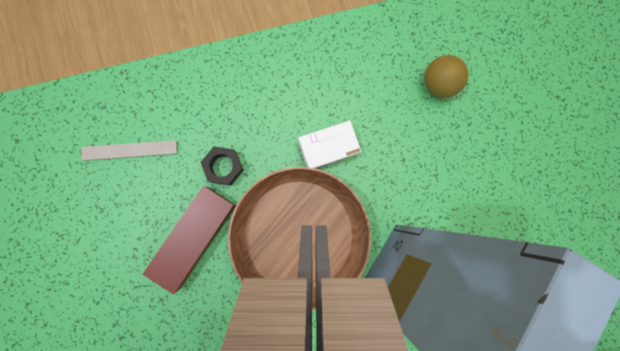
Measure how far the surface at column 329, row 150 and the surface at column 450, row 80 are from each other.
~12.5 cm
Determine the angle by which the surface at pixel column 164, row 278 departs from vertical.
~90 degrees
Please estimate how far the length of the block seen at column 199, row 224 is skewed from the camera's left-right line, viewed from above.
~57 degrees
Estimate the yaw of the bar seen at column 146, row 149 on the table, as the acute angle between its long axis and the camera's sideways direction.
~5 degrees
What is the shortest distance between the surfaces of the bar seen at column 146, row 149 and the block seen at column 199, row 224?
~4.2 cm
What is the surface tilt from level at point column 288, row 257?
~0 degrees
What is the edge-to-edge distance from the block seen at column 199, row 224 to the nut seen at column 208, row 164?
~0.5 cm
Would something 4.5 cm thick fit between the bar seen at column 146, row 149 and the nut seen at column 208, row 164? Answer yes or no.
no
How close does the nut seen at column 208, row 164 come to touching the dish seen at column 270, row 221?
~2.1 cm
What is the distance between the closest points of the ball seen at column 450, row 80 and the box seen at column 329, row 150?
~8.2 cm
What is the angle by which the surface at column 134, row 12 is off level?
~0 degrees
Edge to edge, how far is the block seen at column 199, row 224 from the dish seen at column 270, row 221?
~0.6 cm
